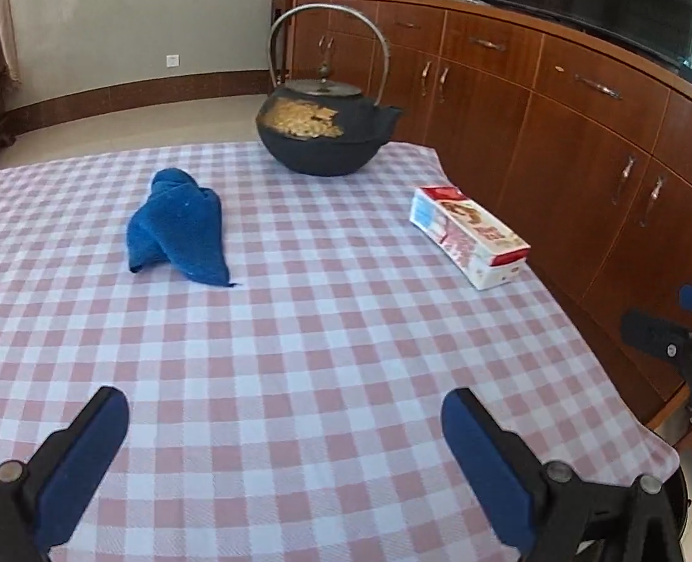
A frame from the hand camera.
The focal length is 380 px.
The photo places pixel x=205, y=79 at a depth of eighty-six inches.
The camera's distance to pixel x=507, y=114 comes out to thirty-eight inches.
Of pixel x=87, y=249 and pixel x=574, y=492, the one farther from the camera is pixel x=87, y=249.
